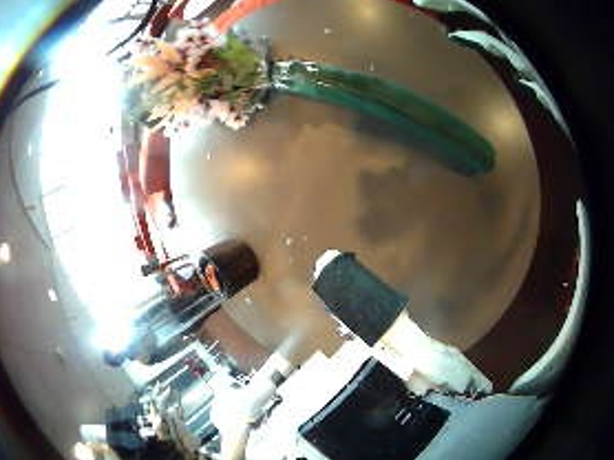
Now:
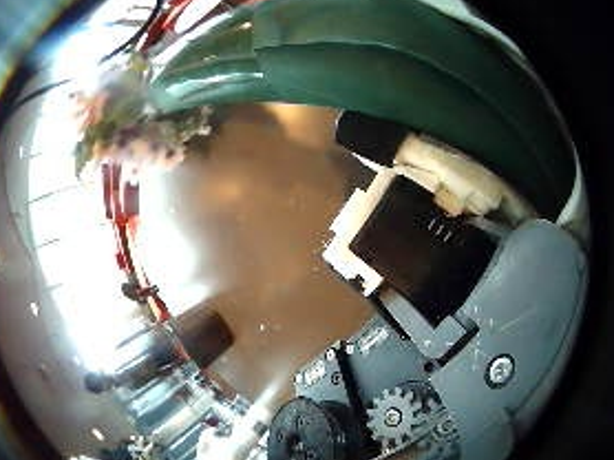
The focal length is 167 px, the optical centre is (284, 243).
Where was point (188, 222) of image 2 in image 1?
[225, 160]
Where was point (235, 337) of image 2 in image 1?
[262, 263]
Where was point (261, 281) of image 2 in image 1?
[291, 191]
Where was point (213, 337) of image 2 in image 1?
[243, 261]
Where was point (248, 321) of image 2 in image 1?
[276, 238]
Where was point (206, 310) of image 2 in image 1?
[237, 240]
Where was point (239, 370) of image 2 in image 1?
[263, 307]
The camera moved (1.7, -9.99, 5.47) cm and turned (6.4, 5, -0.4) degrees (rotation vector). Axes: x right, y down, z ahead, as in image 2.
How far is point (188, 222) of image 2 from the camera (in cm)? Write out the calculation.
Match in image 1: (225, 160)
Lens distortion: too large to triangulate
Estimated depth: about 26.2 cm
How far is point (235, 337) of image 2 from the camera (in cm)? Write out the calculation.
Match in image 1: (262, 263)
Lens distortion: too large to triangulate
Estimated depth: about 29.1 cm
